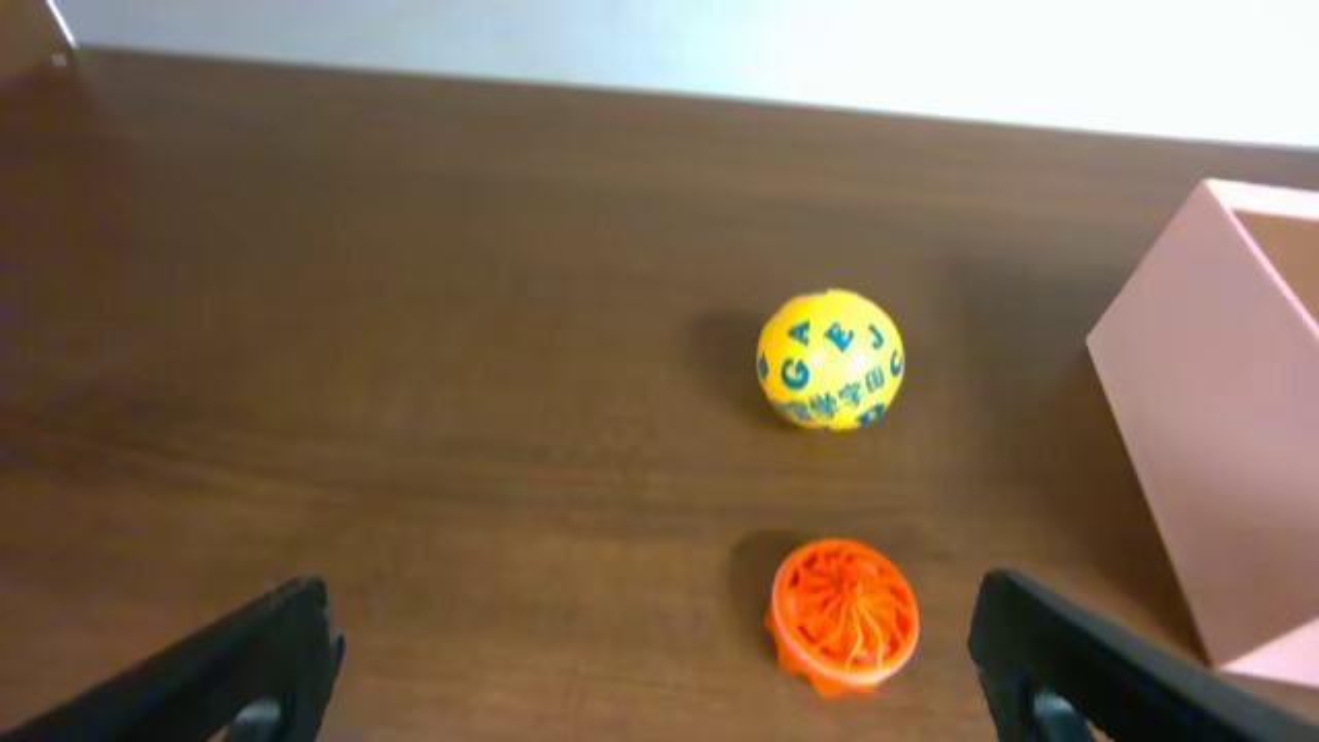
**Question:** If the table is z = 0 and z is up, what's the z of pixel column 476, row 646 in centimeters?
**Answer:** 0.0 cm

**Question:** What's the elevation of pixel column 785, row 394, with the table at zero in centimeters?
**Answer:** 3.5 cm

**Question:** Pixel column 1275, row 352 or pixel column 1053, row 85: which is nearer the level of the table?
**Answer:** pixel column 1053, row 85

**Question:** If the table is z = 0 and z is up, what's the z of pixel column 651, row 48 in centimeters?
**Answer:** 3.2 cm

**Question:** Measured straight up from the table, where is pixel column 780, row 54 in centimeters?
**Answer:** 3.7 cm

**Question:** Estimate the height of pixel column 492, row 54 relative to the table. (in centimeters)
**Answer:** 1.7 cm

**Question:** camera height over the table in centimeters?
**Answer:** 25.2 cm

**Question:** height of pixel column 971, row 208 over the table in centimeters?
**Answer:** 0.0 cm

